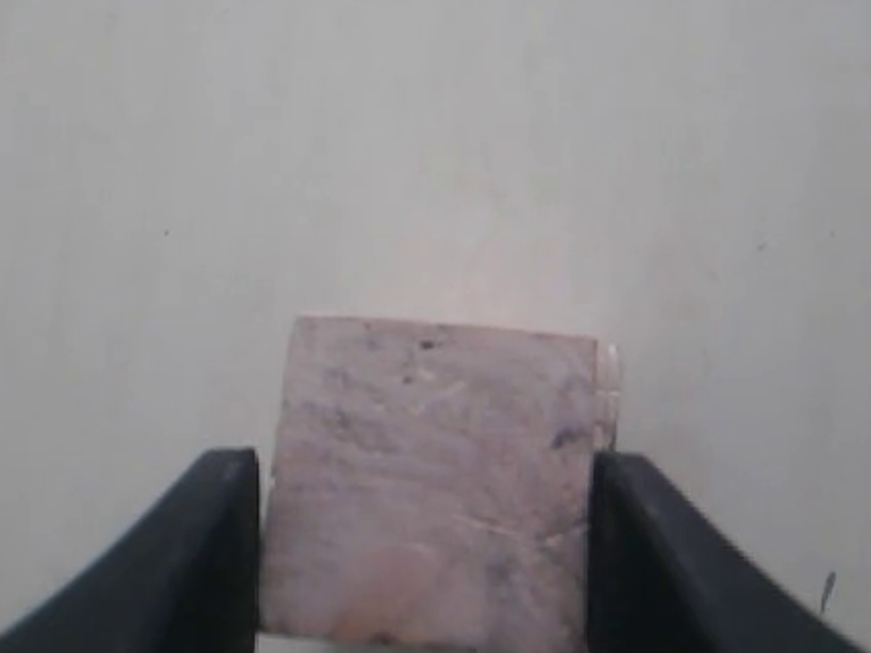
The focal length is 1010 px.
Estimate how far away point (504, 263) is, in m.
0.362
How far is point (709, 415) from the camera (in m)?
0.345
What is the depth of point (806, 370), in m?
0.345
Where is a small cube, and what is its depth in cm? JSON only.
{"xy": [424, 524], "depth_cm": 9.8}
